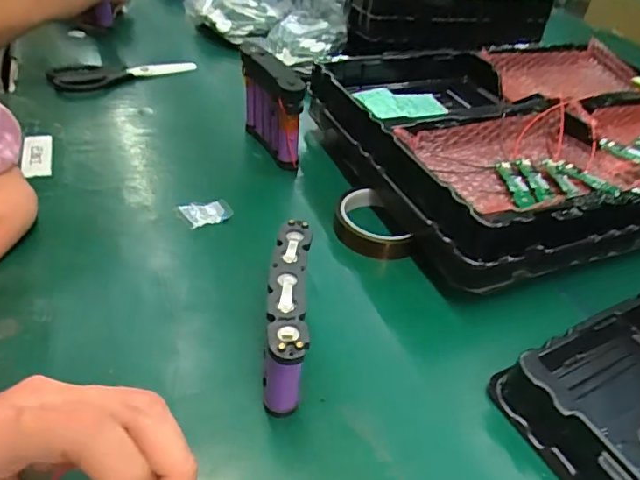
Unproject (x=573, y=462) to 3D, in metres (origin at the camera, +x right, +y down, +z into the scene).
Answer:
(0.166, 0.146, 0.323)

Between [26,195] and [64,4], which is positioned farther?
[64,4]

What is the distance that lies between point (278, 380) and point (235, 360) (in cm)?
4.2

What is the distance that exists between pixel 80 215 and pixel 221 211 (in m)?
0.131

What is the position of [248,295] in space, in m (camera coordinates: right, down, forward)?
(-0.058, 0.045, 0.413)

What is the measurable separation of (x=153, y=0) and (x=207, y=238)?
99.9 cm

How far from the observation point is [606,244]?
46.1 centimetres

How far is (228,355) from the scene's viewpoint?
380 millimetres

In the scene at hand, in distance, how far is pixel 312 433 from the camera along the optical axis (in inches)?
13.06

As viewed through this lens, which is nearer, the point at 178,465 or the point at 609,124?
the point at 178,465

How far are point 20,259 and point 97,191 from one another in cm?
10.1

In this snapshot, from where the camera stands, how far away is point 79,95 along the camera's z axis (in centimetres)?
68.5

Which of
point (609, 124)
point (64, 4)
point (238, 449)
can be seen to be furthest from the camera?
point (64, 4)

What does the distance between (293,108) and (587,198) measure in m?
0.302

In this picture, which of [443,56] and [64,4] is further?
[64,4]

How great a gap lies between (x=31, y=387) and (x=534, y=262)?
1.248 feet

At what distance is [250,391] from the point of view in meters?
0.352

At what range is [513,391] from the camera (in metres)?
0.359

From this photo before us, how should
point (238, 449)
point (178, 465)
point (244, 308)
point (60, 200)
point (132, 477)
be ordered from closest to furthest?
point (132, 477) → point (178, 465) → point (238, 449) → point (244, 308) → point (60, 200)

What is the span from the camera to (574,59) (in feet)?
2.437

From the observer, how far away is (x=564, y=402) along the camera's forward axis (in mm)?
321

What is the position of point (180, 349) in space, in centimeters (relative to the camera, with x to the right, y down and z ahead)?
(-10.5, 8.3, 38.8)

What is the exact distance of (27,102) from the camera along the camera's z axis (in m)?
0.663
